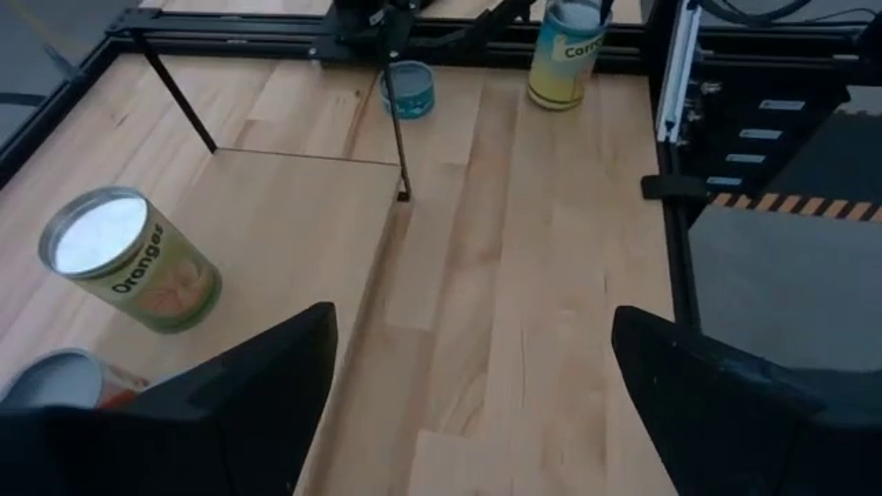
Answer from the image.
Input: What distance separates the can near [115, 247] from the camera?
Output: ~274 mm
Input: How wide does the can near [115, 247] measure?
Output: ~67 mm
